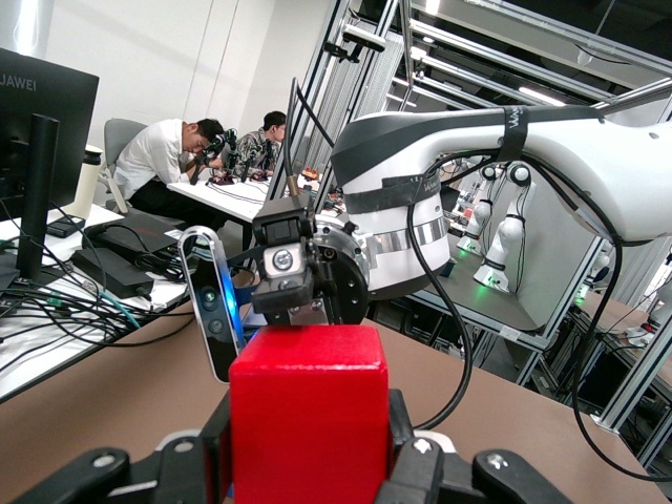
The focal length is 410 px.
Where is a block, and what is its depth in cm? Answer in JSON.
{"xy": [308, 421], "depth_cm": 11.8}
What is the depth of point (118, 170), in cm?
244.0
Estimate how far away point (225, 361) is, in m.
0.21
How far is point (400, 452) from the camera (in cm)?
11.4
